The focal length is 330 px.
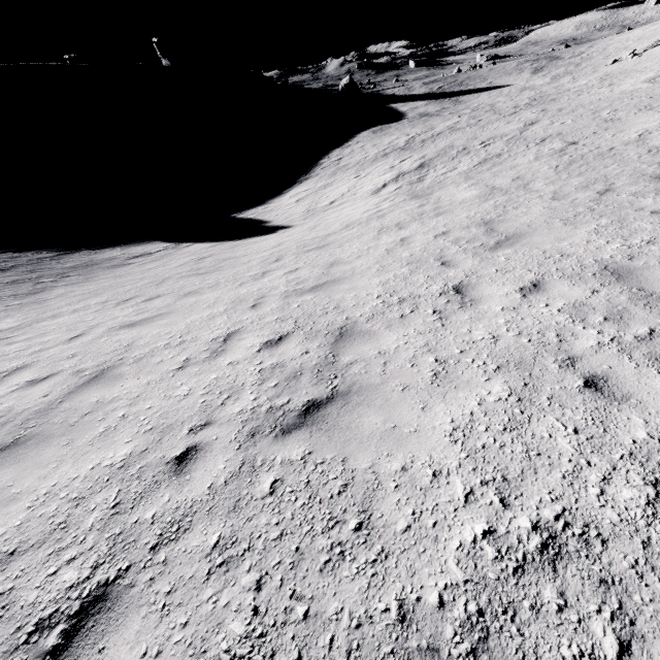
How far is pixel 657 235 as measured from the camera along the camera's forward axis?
5594 mm

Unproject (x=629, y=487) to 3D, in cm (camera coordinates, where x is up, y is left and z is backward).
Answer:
(-109, -209, -230)

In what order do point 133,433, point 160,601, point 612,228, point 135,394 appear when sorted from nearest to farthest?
point 160,601, point 133,433, point 135,394, point 612,228

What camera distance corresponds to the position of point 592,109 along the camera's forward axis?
18.5 metres

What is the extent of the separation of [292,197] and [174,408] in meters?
23.2

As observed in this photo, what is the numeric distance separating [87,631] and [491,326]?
15.9ft

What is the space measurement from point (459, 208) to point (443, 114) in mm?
35610

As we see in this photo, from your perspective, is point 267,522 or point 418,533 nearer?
point 418,533

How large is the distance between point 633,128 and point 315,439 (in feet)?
59.3

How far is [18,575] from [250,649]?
209 centimetres

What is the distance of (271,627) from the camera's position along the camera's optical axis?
2.03 m

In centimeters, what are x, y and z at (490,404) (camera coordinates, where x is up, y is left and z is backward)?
(-74, -158, -326)

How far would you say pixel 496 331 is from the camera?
431 centimetres

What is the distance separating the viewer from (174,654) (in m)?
1.99

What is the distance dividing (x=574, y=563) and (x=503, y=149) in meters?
20.1

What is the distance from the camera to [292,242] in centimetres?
1305

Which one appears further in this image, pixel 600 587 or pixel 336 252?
pixel 336 252

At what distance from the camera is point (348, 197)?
19.8m

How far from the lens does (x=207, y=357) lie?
5391mm

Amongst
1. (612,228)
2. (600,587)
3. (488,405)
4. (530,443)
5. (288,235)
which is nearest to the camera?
(600,587)

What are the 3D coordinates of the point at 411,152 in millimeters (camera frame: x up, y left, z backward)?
(13493, -6219, -25031)

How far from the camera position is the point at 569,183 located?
9.80 metres
